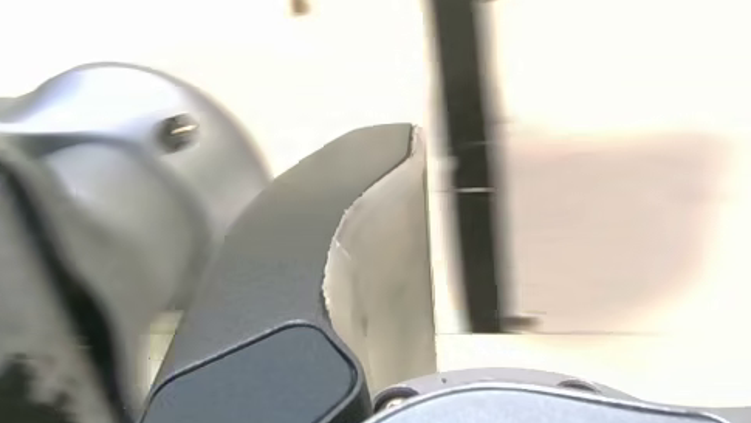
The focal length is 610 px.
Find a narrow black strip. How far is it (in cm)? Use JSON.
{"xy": [456, 16], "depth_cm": 19.3}
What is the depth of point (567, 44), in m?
0.19
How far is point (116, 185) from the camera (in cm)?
19.0
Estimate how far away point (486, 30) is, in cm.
19.4
